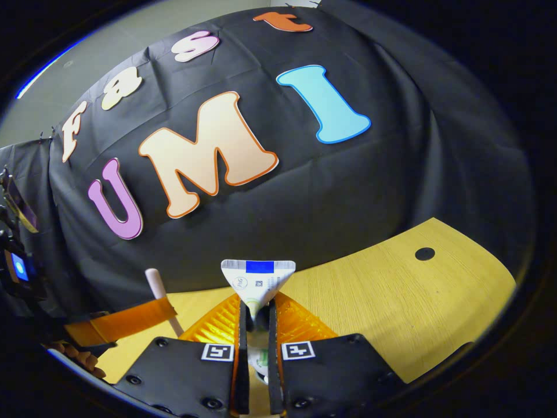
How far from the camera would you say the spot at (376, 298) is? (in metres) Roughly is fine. 0.29m
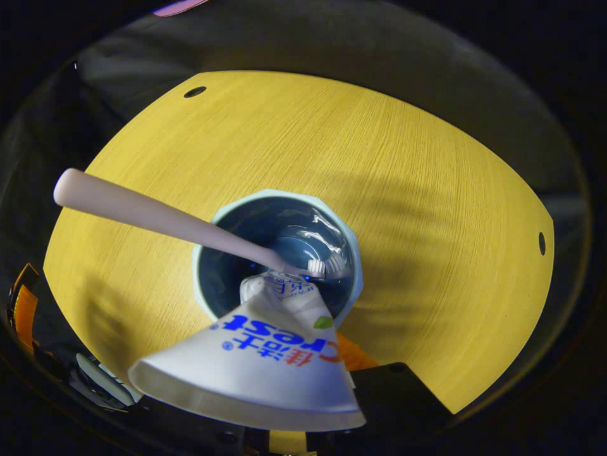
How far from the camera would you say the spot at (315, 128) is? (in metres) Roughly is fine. 0.23m
